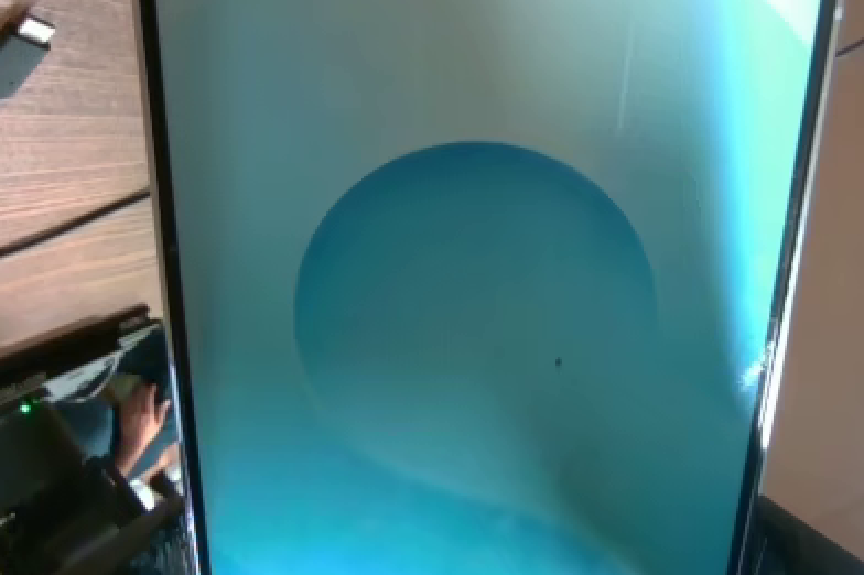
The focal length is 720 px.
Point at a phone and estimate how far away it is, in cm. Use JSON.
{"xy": [483, 80], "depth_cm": 7.5}
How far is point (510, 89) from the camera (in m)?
0.075
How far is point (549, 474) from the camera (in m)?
0.088
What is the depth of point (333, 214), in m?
0.080
